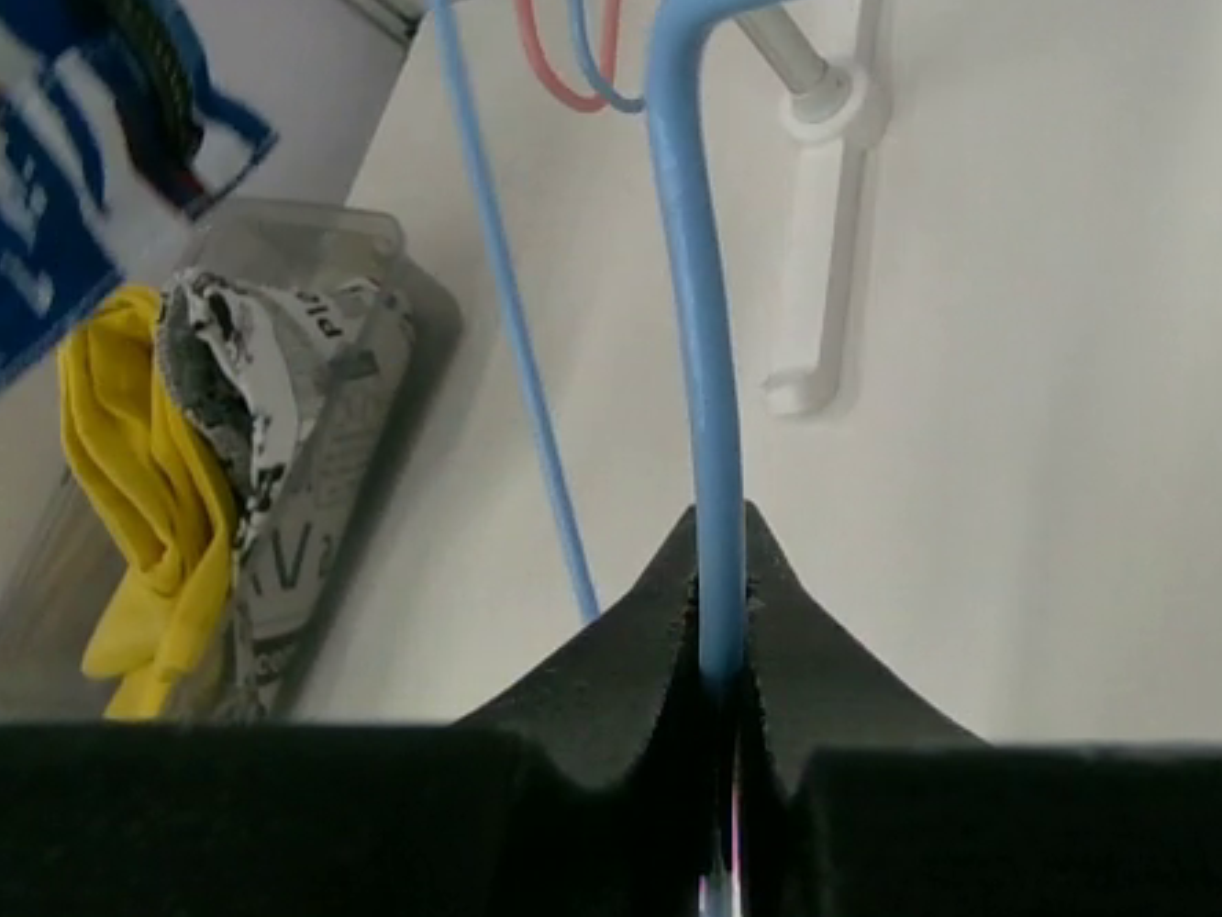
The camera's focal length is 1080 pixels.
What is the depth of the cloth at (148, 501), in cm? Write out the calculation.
Physical span: about 7.9 cm
Opposite edges: (93, 507), (233, 494)
Apparent span = sqrt((233 - 93)^2 + (507 - 494)^2) = 141 px
Depth = focal length * physical span / apparent span = 1080 * 7.9 / 141 = 60.5 cm
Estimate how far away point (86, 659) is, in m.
0.788
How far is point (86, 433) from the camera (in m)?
0.635
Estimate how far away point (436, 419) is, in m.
0.727
